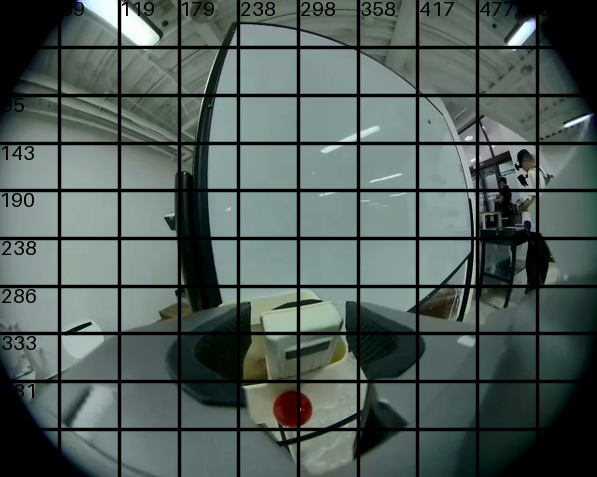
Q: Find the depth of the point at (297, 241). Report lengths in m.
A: It's roughly 0.191 m from the lens.
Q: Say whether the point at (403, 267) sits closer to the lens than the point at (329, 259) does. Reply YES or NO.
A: NO
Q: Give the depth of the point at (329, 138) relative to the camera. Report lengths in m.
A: The point at (329, 138) sits about 0.206 m away.
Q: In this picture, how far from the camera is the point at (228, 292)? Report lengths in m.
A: Somewhere near 0.165 m.
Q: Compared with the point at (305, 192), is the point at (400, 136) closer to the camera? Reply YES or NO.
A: NO
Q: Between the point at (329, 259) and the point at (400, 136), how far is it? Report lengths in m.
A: It's about 0.370 m.
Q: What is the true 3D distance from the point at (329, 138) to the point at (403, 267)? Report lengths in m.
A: About 0.298 m.
